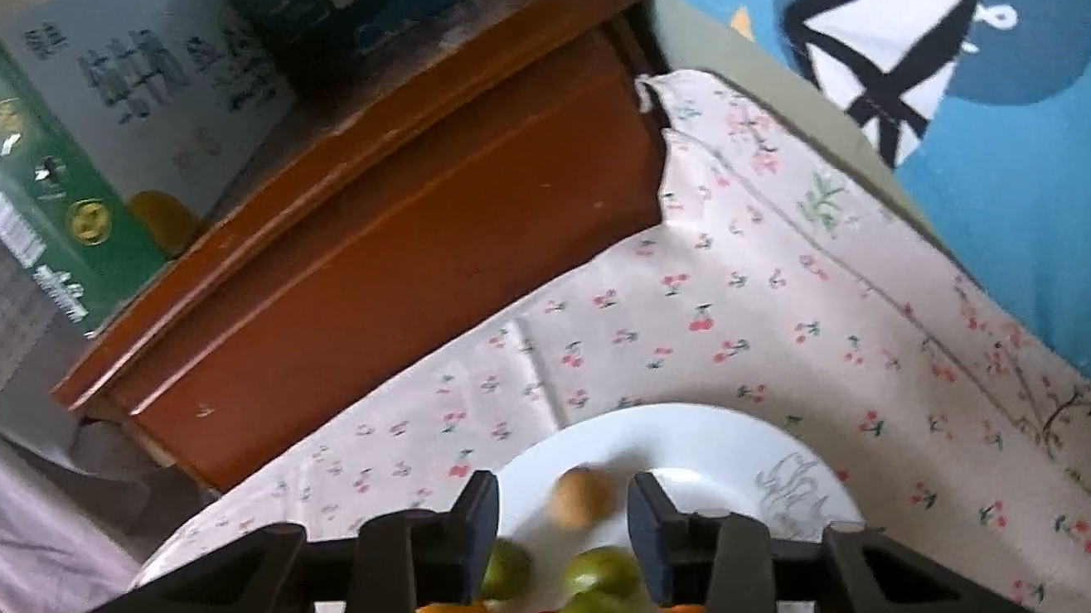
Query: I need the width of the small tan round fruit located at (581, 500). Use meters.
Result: about 0.031 metres
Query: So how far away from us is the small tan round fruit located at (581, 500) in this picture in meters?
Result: about 0.255 metres
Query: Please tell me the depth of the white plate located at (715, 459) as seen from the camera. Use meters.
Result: about 0.247 metres
